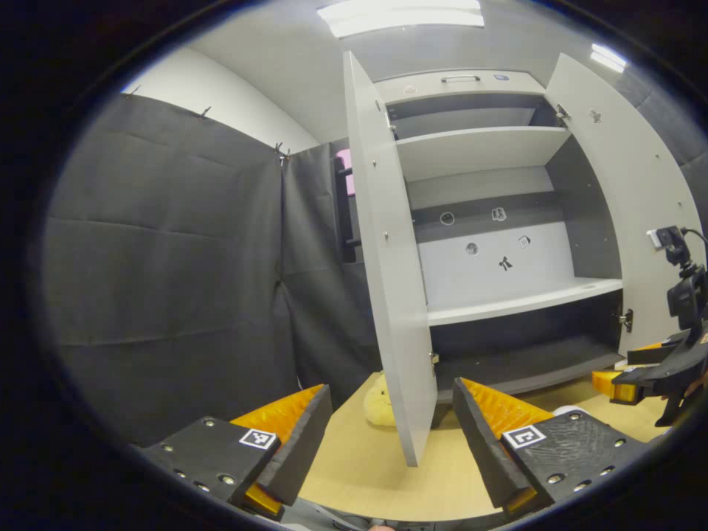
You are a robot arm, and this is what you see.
Q1. How far into the scene is the point at [215, 150], counting from the camera? Use inches.
A1. 35.4 in.

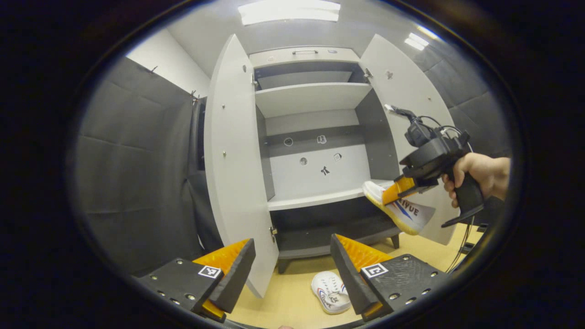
Q2. How far into the scene is the point at [235, 184], counting from the camera? Use inches.
A2. 10.4 in.

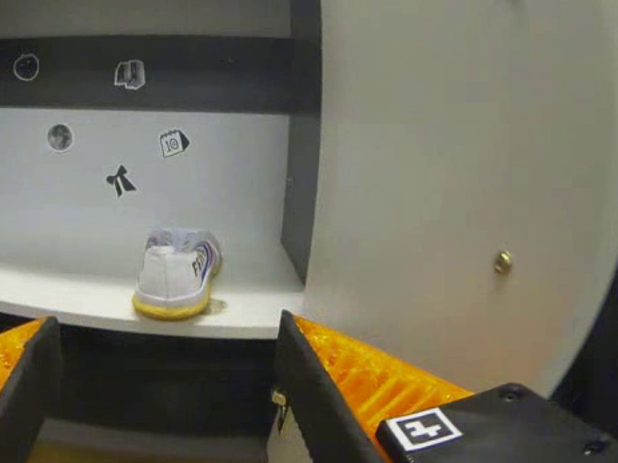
Q3. How far into the scene is the point at [27, 16], counting from the camera? Use inches.
A3. 18.4 in.

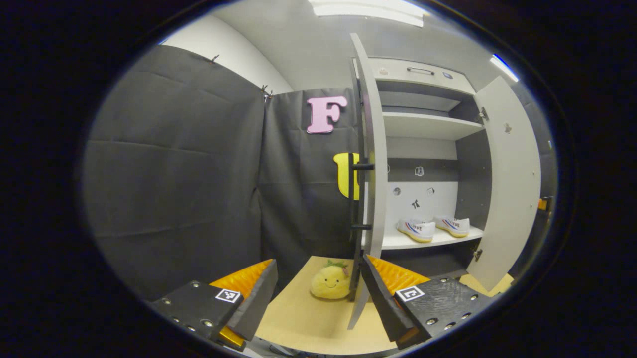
Q4. How far into the scene is the point at [255, 269], counting from the camera? Use inches.
A4. 4.5 in.

